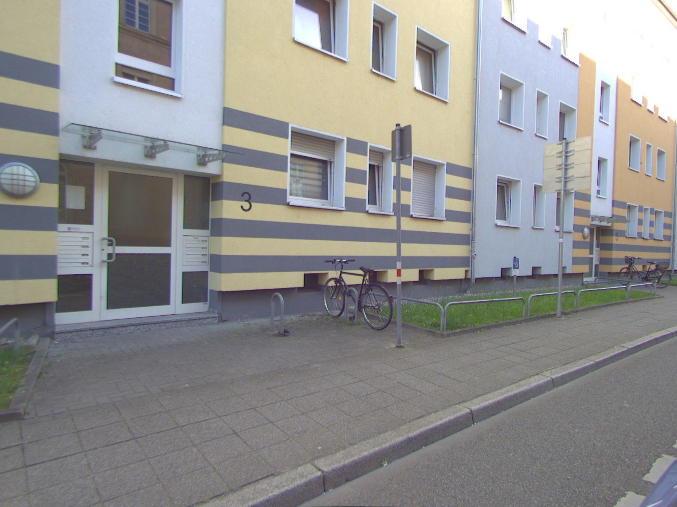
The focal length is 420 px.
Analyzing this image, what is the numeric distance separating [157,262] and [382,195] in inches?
189

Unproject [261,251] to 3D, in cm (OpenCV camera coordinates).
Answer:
(-127, -3, 703)

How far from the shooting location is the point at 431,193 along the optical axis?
33.4 ft

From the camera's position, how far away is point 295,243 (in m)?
7.45

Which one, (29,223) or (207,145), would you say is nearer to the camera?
(29,223)

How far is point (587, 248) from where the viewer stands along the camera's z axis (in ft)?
48.3

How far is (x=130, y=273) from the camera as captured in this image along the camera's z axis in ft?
20.4

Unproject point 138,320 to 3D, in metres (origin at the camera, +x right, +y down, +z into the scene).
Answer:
(-2.84, 0.91, 6.10)

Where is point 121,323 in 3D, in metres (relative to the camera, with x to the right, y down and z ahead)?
(-2.93, 0.91, 5.80)

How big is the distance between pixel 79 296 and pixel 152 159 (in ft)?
6.65

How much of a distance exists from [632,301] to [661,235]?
40.0ft

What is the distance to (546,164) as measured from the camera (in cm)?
876

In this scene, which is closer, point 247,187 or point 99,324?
point 99,324

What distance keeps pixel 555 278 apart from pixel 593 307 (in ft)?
15.4

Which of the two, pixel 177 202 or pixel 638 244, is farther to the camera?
pixel 638 244

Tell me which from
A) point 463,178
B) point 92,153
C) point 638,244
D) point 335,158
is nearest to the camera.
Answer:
point 92,153

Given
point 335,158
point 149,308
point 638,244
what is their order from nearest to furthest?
point 149,308 < point 335,158 < point 638,244

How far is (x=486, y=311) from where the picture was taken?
7.87 metres

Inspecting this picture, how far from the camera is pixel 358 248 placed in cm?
839

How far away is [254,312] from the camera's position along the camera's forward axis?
714 centimetres

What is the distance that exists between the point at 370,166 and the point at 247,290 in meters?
3.94

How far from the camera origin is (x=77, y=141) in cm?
540

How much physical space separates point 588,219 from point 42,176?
15.7 meters
